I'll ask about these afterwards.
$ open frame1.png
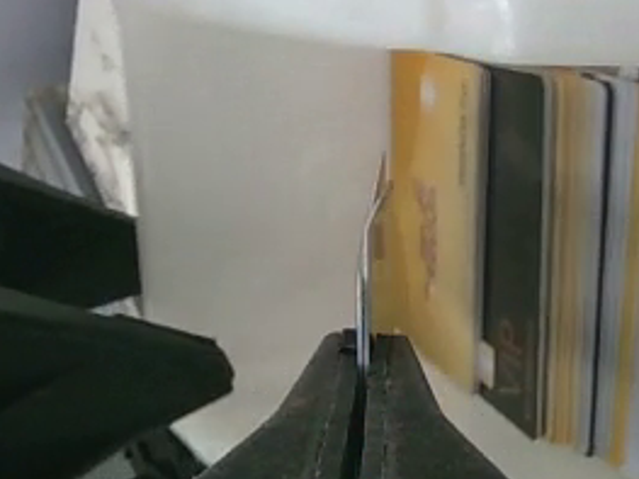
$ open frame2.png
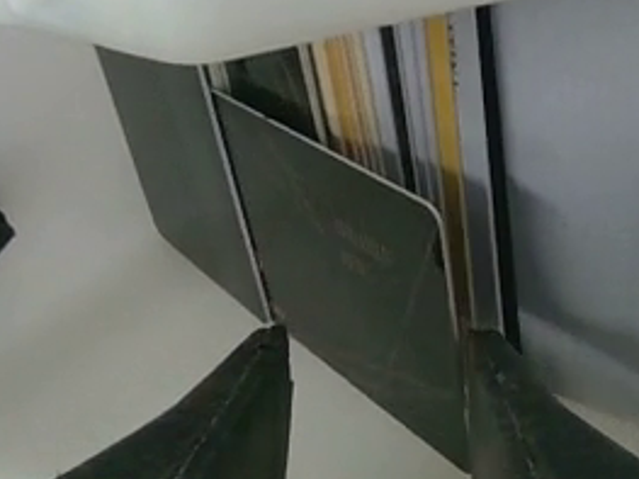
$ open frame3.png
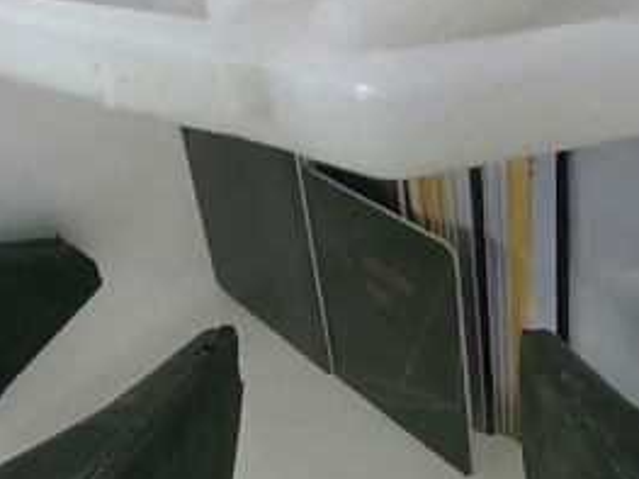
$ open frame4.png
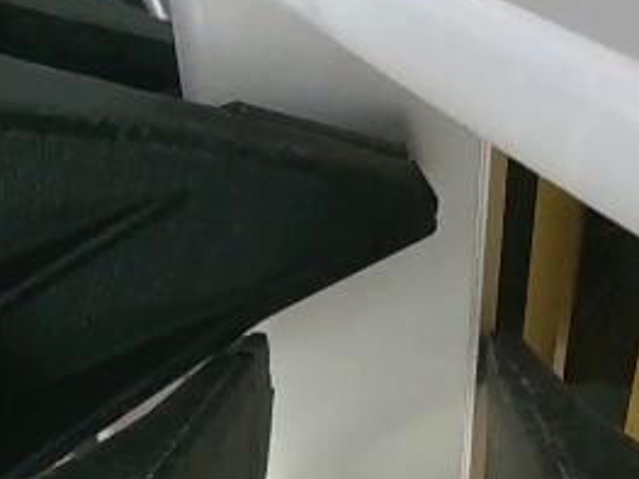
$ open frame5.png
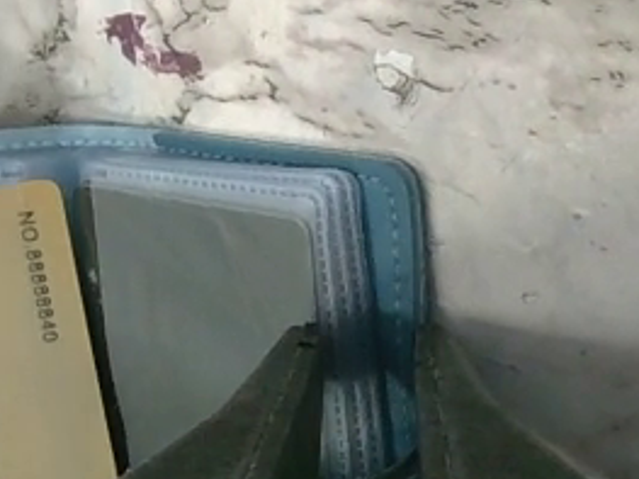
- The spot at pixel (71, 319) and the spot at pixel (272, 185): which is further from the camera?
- The spot at pixel (71, 319).
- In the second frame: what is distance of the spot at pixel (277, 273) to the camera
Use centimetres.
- 19.2 centimetres.
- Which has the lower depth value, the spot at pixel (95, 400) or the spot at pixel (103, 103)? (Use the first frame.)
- The spot at pixel (95, 400).
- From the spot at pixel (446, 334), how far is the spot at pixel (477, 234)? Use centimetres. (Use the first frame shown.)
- 3.6 centimetres.
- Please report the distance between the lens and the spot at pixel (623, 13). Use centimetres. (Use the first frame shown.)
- 11.9 centimetres.
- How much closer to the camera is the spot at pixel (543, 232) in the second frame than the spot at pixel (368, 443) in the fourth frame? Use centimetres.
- 2.3 centimetres.
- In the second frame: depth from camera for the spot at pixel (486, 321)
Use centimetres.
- 15.9 centimetres.
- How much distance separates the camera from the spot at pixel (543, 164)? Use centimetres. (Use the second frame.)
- 14.2 centimetres.
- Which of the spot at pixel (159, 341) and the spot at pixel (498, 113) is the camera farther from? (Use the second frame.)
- The spot at pixel (159, 341).
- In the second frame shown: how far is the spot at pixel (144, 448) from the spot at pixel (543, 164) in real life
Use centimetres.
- 7.4 centimetres.
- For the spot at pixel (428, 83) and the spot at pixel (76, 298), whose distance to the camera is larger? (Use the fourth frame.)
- The spot at pixel (76, 298).
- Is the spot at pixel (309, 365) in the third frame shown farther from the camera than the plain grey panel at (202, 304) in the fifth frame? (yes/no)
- Yes.
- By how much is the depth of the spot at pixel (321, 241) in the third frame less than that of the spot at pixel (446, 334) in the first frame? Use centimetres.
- 5.6 centimetres.
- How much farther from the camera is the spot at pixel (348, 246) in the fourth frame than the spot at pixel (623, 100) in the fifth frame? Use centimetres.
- 2.1 centimetres.
